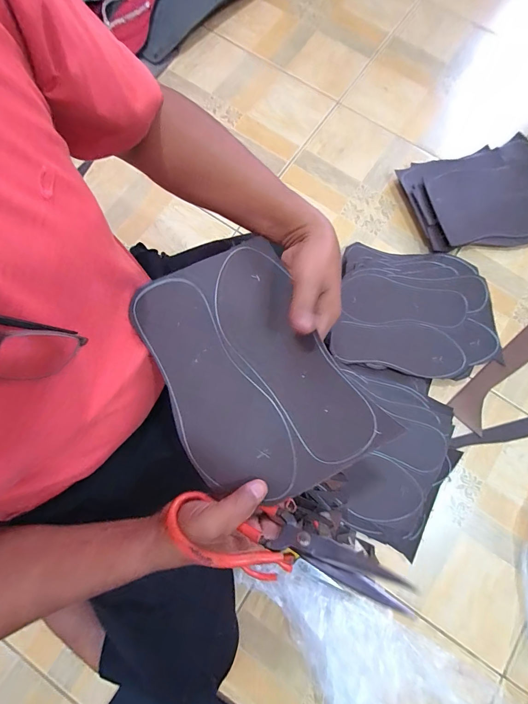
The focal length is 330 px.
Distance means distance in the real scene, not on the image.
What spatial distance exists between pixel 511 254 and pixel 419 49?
559 millimetres

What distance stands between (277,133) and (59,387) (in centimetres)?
73.6

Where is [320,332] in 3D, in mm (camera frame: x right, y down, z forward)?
(58, -20, 343)

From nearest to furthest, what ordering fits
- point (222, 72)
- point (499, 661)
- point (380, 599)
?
point (380, 599), point (499, 661), point (222, 72)

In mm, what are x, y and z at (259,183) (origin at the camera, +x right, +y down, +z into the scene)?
(-5, -175, 348)

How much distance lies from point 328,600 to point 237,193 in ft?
1.963

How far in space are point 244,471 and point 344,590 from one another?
381mm

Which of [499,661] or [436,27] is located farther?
[436,27]

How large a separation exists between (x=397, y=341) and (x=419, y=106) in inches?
22.34

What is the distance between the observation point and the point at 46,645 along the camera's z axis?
52.4 centimetres

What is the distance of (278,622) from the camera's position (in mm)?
537

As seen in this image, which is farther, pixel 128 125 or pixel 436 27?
pixel 436 27

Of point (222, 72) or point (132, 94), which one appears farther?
point (222, 72)

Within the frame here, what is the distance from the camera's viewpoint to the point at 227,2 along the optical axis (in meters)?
0.841

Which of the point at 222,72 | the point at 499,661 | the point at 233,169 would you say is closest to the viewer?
the point at 233,169

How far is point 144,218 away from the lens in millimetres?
672

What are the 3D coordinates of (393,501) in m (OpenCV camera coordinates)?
(0.197, 0.227, 0.508)

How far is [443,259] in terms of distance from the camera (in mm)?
661

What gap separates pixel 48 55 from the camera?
209 mm

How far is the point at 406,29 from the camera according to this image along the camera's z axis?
2.682 feet

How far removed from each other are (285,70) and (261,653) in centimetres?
117.3

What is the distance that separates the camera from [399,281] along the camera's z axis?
25.13 inches

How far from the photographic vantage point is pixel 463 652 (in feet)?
1.760
